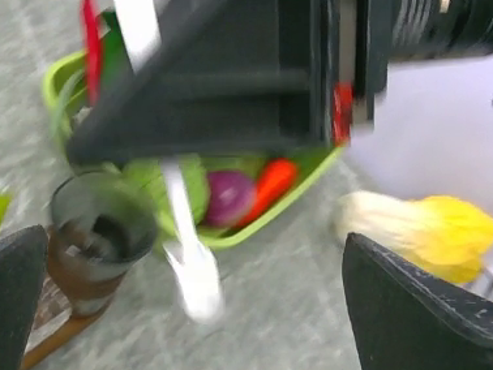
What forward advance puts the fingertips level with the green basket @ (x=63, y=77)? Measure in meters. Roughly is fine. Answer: 0.35 metres
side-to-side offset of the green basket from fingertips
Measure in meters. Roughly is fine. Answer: Left: 0.16 metres
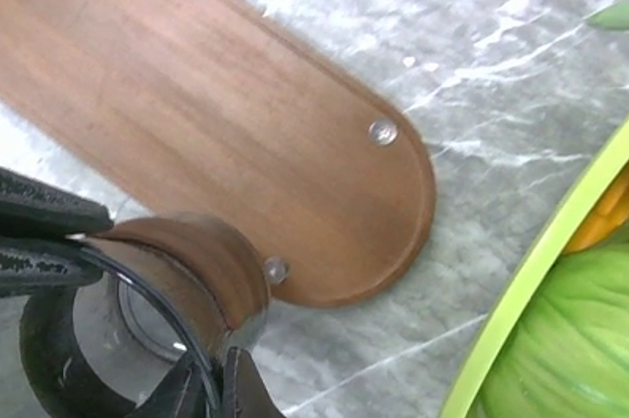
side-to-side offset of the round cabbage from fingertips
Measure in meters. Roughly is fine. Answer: Right: 0.13 metres
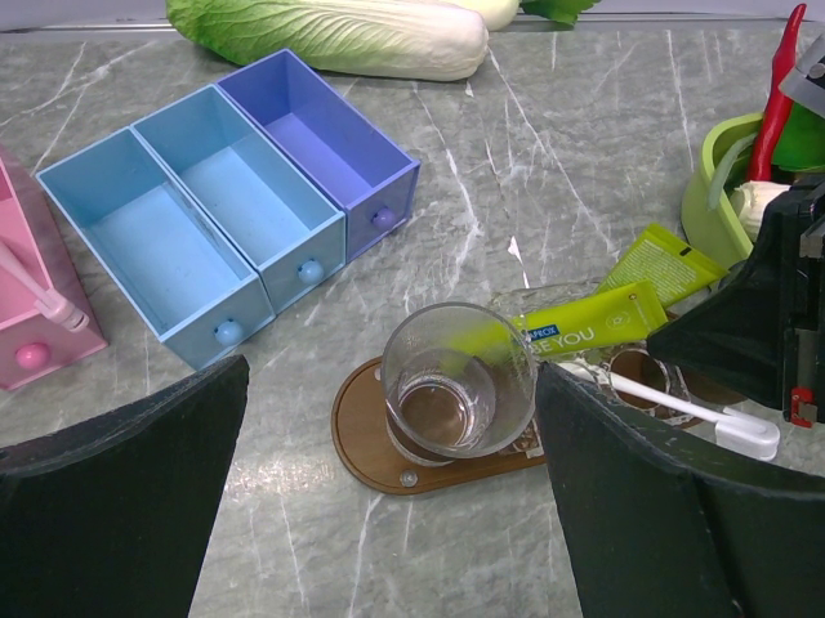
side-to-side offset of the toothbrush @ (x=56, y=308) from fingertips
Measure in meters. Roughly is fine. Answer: Left: 0.21 metres
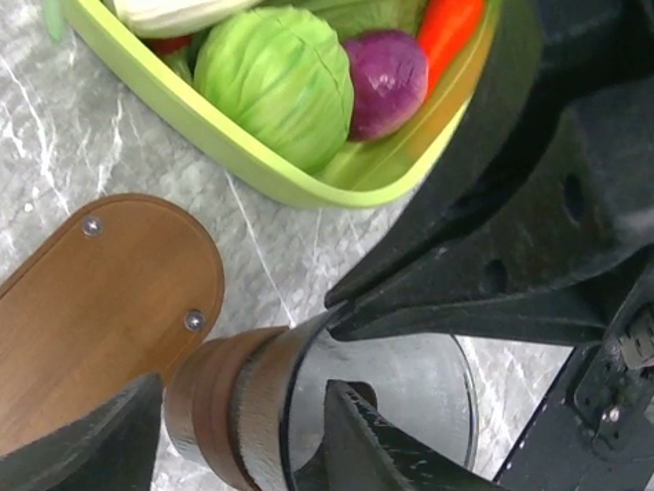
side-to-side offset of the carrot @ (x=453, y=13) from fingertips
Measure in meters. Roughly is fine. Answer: Right: 0.14 metres
